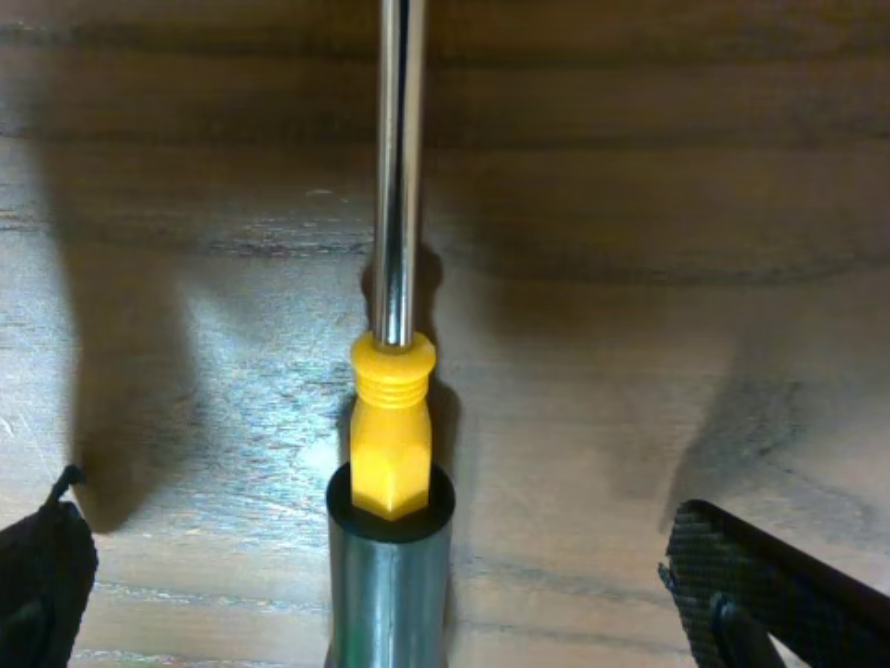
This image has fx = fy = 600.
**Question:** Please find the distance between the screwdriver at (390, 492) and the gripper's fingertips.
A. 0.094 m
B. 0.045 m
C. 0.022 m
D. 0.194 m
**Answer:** C

